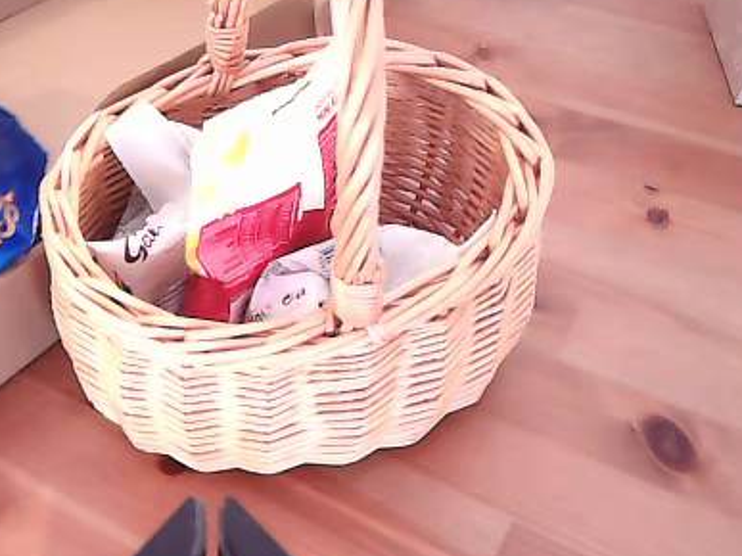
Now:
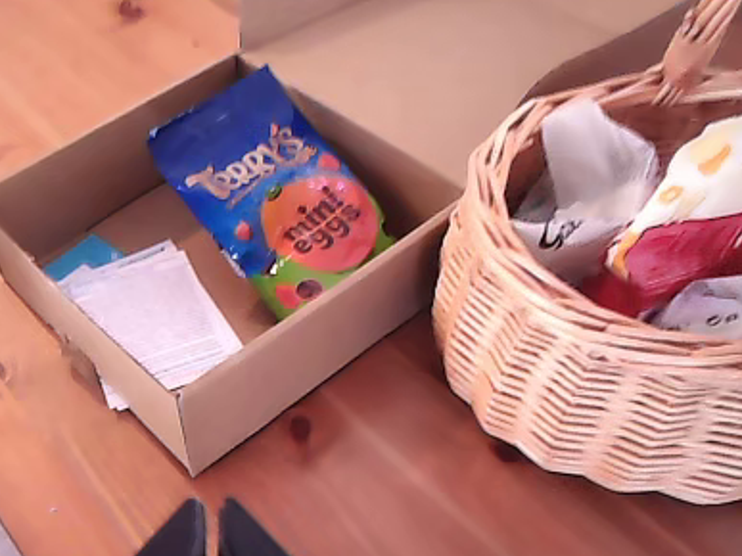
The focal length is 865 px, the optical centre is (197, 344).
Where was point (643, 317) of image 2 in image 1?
[236, 307]
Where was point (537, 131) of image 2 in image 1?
[105, 144]
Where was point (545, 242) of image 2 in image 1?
[130, 257]
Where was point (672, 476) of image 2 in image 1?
[305, 450]
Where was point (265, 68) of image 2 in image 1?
out of view
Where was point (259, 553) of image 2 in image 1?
on the gripper
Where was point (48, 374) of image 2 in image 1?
out of view
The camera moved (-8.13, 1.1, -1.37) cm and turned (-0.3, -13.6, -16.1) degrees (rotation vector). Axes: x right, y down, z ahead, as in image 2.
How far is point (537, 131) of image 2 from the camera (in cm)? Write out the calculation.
Match in image 1: (105, 144)
Lens distortion: small
Without the rotation = (105, 144) rotated by (0.3, 13.6, 16.1) degrees = (369, 148)
Parallax in x = 369 - 537 = -168 px
Pixels from centre = 369 - 197 = 172 px
Depth = (focal length * move right - pixels from centre * move ahead) / parallax = (865 * (-8.13) - 172 * (-1.37)) / (-168) = (-7032.45 - (-235.64)) / (-168) = -6796.81 / (-168) = 40.5 cm
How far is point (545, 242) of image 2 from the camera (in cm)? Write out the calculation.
Match in image 1: (130, 257)
Lens distortion: small
Without the rotation = (130, 257) rotated by (0.3, 13.6, 16.1) degrees = (362, 265)
Parallax in x = 362 - 545 = -183 px
Pixels from centre = 362 - 197 = 165 px
Depth = (focal length * move right - pixels from centre * move ahead) / parallax = (865 * (-8.13) - 165 * (-1.37)) / (-183) = (-7032.45 - (-226.05)) / (-183) = -6806.4 / (-183) = 37.2 cm
